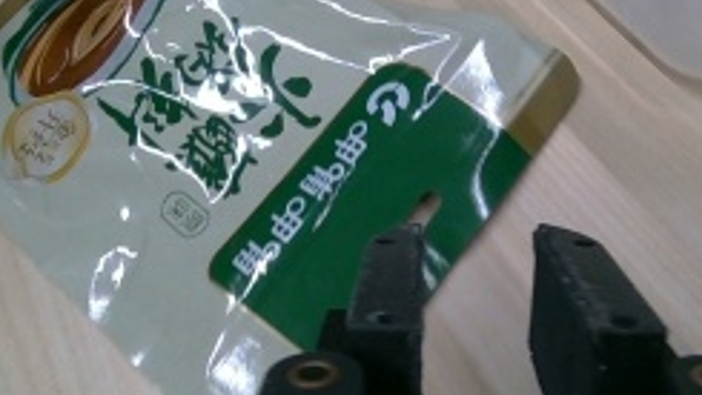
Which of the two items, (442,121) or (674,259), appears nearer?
(674,259)

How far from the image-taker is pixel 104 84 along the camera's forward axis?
0.192 meters

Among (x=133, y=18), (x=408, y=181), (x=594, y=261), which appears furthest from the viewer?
(x=133, y=18)

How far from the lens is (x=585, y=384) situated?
0.070 m

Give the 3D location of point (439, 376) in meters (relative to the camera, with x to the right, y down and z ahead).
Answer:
(0.020, 0.040, 0.137)

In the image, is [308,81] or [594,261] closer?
[594,261]

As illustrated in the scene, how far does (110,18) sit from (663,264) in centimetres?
17.0

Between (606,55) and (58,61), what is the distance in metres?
0.163

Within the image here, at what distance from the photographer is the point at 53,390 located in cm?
15.9

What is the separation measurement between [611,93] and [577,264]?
0.304ft

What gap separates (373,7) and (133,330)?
0.351ft

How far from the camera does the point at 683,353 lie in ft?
0.415

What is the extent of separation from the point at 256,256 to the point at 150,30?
0.254 feet

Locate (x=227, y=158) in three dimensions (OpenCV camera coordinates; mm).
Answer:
(-33, -10, 174)

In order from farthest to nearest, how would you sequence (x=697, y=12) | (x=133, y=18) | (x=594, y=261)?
1. (x=133, y=18)
2. (x=697, y=12)
3. (x=594, y=261)

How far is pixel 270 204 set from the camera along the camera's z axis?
166 mm

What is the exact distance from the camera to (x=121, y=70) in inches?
7.49

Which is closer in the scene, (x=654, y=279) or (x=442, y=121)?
(x=654, y=279)

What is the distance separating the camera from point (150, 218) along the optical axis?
17.7 centimetres

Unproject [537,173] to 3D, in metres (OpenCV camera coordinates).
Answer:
(0.048, -0.006, 0.156)

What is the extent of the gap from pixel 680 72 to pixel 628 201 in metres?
0.042

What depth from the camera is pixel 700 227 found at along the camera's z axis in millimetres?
138

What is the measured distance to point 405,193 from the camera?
0.156 metres
